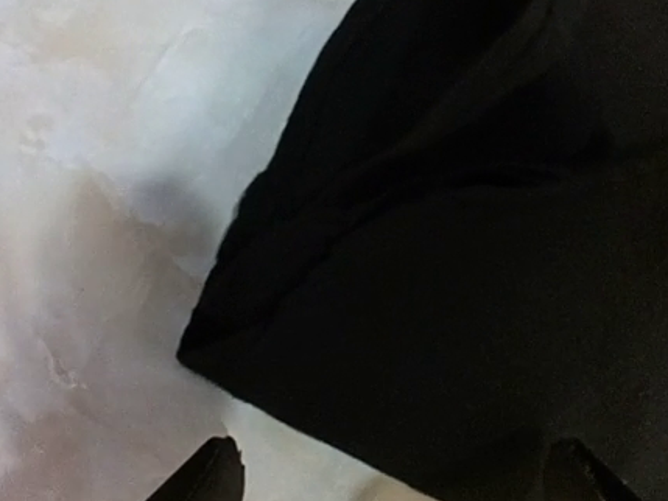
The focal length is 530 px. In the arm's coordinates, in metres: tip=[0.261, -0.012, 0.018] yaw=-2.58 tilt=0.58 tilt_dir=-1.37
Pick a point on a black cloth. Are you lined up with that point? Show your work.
Black cloth: pixel (570, 196)
Where the gripper would land: (378, 445)
Gap right in the image ≈ 0.045 m
Gap up in the image ≈ 0.054 m
Image right, in the arm's axes = (cos(yaw), sin(yaw)) = (cos(-2.58), sin(-2.58)) = (-0.846, -0.533)
Image up, in the arm's axes = (-sin(yaw), cos(yaw)) = (0.533, -0.846)
Move = gap right × image right + gap up × image up = 0.045 × (-0.846, -0.533) + 0.054 × (0.533, -0.846) = (-0.009, -0.070) m
Target = tip + move = (0.261, -0.012) + (-0.009, -0.070) = (0.252, -0.082) m
Length of the move = √((-0.009)² + (-0.070)²) = 0.071 m
Lined up (within 0.02 m)? 0.071 ≥ 0.02, so no
